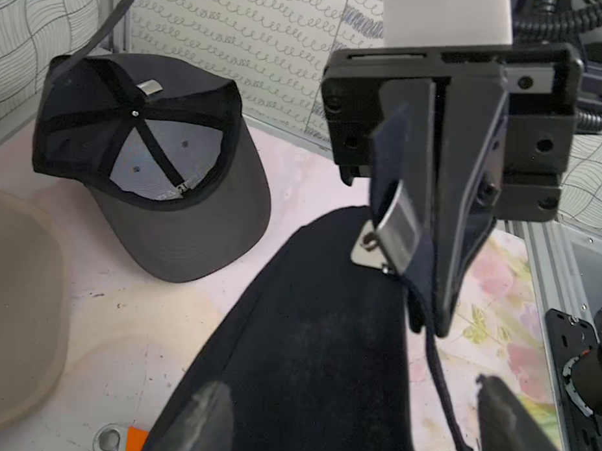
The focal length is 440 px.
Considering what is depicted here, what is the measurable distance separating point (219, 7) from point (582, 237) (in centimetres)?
70.8

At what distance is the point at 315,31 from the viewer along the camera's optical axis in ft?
2.077

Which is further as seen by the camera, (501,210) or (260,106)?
(260,106)

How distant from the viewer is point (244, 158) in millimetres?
516

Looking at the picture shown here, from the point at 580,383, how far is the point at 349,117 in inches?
19.36

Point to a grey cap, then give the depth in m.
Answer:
(171, 182), 0.569 m

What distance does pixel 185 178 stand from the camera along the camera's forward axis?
573 millimetres

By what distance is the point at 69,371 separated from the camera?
1.385 feet

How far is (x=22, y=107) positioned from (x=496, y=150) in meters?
0.632

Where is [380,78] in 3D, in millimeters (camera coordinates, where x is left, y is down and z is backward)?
(-31, -53, -160)

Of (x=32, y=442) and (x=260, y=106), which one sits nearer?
(x=32, y=442)

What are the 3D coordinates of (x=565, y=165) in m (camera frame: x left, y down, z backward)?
(-0.109, -0.023, -0.167)

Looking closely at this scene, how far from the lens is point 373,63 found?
168 mm

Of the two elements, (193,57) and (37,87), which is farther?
(193,57)

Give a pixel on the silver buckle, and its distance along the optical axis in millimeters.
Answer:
(389,229), 114 millimeters

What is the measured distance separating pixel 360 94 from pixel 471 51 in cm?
4.7

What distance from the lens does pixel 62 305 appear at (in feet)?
1.445

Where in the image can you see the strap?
(389, 156)

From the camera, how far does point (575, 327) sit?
58.4 centimetres

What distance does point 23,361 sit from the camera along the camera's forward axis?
15.79 inches
